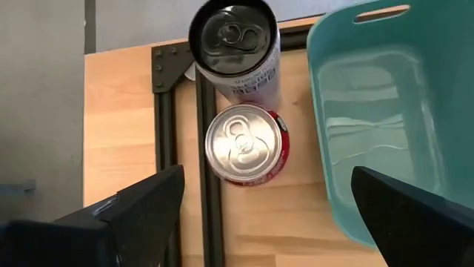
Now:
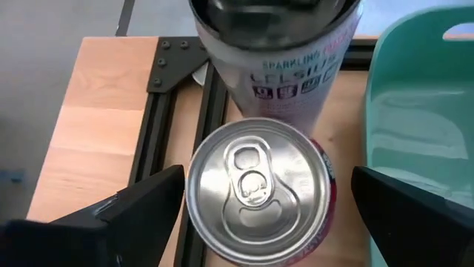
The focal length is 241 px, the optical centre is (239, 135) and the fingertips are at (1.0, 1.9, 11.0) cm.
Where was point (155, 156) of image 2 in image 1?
[170, 140]
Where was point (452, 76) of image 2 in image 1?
[374, 43]
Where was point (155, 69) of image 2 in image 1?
[154, 74]
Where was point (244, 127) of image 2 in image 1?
[231, 111]
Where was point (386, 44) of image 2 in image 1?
[315, 35]
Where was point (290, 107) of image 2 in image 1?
[256, 94]
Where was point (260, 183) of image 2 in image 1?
[246, 140]
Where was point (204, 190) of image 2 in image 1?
[216, 150]
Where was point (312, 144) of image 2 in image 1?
[270, 114]
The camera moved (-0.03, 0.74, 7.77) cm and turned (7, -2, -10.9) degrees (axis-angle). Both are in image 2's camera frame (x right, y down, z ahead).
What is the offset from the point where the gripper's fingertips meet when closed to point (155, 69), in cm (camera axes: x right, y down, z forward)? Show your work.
In image 1: (154, 74)
Lens distortion: small
Without the rotation = (154, 74) rotated by (-7, 2, 10.9) degrees = (175, 91)
Disparity in y = 91 - 69 = 22 px
Pixels from centre = 91 - 135 = -44 px
Depth = (focal length × move down - pixels from centre × move ahead) / disparity = (241 × 0.74 - (-44) × 7.77) / 22 = (178.34 - (-341.88)) / 22 = 520.22 / 22 = 23.6 cm
Right of the camera ≈ -8.3 cm
Down from the camera ≈ -6.6 cm
Offset = (right, down, depth) - fingertips = (-8.3, -6.6, 23.6) - (1.0, 1.9, 11.0) = (-9.3, -8.5, 12.6) cm
If I closed now, would that point be between the fingertips? no
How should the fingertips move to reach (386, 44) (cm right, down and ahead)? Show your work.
In image 1: (315, 35)
Lens distortion: small
Without the rotation = (315, 35) rotated by (-7, 2, 10.9) degrees = (336, 83)
Disparity in x = 336 - 386 = -50 px
Pixels from centre = 336 - 239 = 97 px
Depth = (focal length × move right - pixels from centre × move ahead) / disparity = (241 × (-0.03) - 97 × 7.77) / (-50) = (-7.23 - 753.69) / (-50) = -760.92 / (-50) = 15.2 cm
Right of the camera ≈ 9.5 cm
Down from the camera ≈ -5.9 cm
Offset = (right, down, depth) - fingertips = (9.5, -5.9, 15.2) - (1.0, 1.9, 11.0) = (8.5, -7.8, 4.2) cm
If I closed now, would that point be between the fingertips? no
